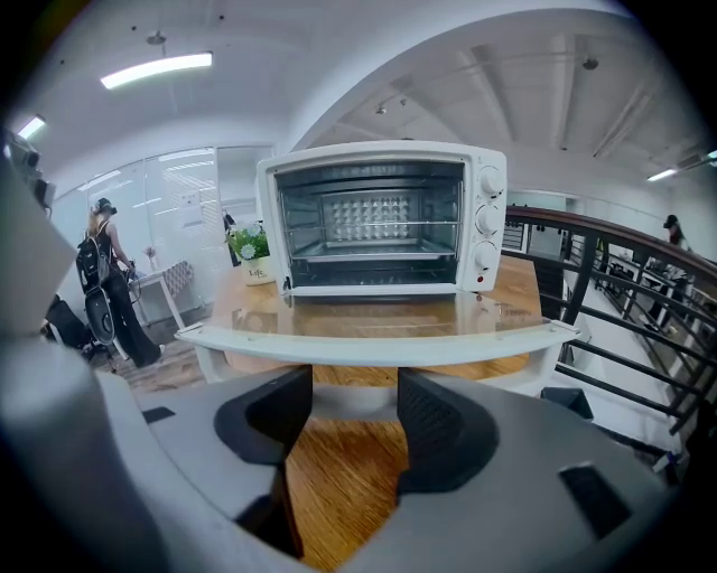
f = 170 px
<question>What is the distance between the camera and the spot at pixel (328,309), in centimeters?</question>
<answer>22.9 centimeters</answer>
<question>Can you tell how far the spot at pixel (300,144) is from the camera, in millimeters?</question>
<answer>2060 millimeters</answer>
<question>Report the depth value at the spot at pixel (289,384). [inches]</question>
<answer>2.9 inches</answer>
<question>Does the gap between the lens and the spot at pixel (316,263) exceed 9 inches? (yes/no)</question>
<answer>yes</answer>
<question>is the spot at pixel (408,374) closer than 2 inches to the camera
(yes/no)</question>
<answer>no</answer>
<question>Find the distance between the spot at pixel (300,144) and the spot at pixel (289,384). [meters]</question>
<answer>3.050 meters</answer>
